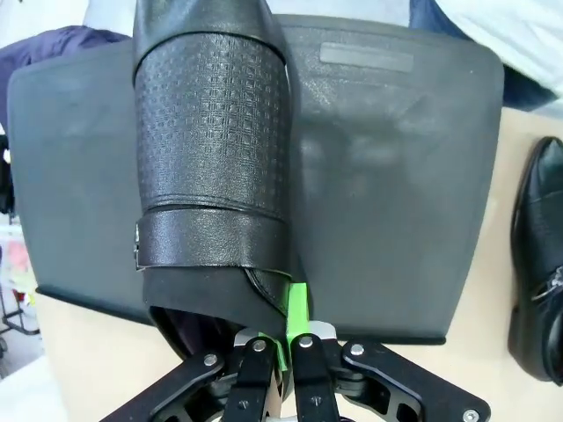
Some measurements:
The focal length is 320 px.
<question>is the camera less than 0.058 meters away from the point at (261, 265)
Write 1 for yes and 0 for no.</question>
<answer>0</answer>
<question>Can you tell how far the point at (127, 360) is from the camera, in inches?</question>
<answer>14</answer>
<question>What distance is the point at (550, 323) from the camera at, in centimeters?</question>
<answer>22</answer>
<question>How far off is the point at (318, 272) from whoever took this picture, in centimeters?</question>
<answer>24</answer>
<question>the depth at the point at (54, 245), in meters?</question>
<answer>0.27</answer>
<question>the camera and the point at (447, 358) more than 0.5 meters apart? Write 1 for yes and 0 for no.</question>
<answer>0</answer>
